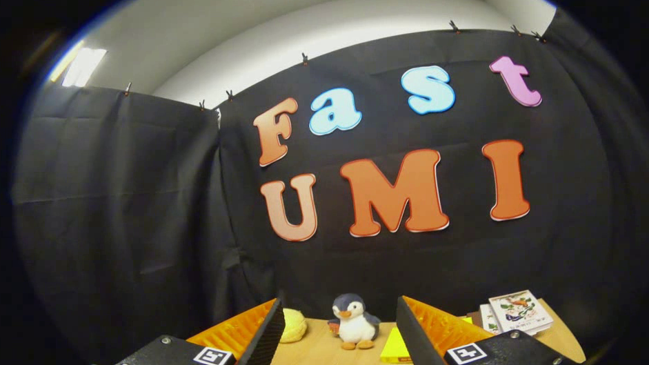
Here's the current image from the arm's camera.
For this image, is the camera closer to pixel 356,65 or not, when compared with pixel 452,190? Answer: no
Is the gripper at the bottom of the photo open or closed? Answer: The gripper is open, with its two jaws apart.
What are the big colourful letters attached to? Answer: The letters are on the black curtain that hangs behind the table.
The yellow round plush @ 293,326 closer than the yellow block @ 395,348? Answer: no
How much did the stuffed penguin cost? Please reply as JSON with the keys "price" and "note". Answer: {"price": null, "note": "The photo doesn't show what the penguin cost, so I can't tell."}
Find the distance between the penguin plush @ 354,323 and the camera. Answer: 55.8 cm
